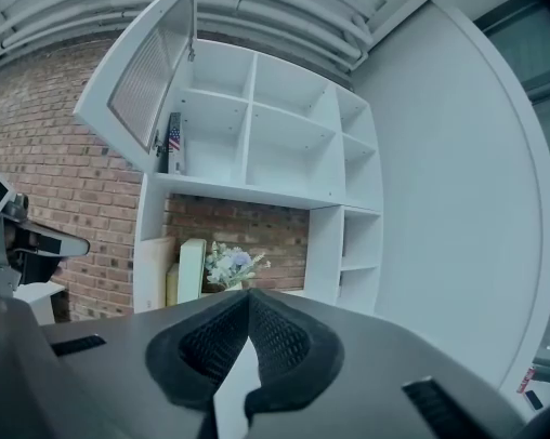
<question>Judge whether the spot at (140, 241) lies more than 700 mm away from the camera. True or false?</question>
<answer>False</answer>
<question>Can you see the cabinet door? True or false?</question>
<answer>True</answer>
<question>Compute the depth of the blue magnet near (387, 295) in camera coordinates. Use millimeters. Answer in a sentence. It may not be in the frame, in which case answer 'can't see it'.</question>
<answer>can't see it</answer>
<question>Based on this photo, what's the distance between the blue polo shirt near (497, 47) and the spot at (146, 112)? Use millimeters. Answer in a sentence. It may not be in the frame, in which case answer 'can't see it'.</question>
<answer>can't see it</answer>
